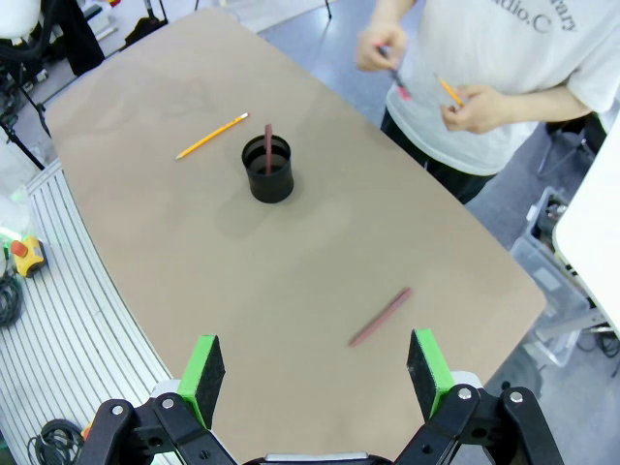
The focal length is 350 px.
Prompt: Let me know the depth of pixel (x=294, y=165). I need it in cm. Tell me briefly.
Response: Looks like 67.1cm.

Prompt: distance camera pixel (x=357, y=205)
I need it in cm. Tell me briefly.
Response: The camera is 63.7cm from pixel (x=357, y=205).

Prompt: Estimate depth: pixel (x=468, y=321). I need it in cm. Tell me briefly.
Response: The depth is 55.6cm.

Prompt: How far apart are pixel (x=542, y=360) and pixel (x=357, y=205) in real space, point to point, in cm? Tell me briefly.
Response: roughly 144.2cm

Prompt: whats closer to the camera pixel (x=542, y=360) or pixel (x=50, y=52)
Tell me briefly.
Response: That's pixel (x=542, y=360).

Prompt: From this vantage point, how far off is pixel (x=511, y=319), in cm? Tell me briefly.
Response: It's roughly 55.5cm from the lens.

